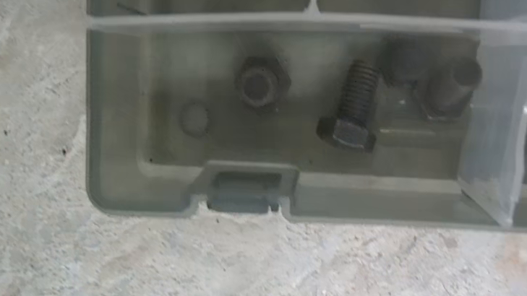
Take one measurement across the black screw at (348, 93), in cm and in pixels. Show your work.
Actual size ≈ 3.3 cm
Edges: (345, 148), (351, 64)
Size in pixels = √((351 − 345)² + (148 − 64)²) = 84 px
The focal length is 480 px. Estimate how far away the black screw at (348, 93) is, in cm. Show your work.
Distance = focal length × actual size ÷ size in pixels = 480 × 3.3 ÷ 84 = 18.9 cm
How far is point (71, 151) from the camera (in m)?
0.217
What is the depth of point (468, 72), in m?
0.200
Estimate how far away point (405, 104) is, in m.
0.213
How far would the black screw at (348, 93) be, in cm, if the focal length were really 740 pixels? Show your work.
Distance = focal length × actual size ÷ size in pixels = 740 × 3.3 ÷ 84 = 29.1 cm
